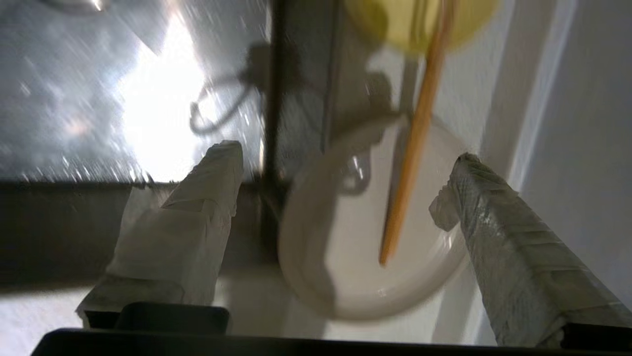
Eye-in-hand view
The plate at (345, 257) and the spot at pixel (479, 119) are 183 mm apart.
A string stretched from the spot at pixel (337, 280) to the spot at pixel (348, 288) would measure 16 mm.
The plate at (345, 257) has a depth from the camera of 300 mm.
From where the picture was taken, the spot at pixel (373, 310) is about 312 mm away.
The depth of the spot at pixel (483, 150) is 308 mm.
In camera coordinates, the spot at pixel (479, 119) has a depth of 302 mm.
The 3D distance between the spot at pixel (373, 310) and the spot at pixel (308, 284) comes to 77 mm.
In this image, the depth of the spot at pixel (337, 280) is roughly 302 mm.
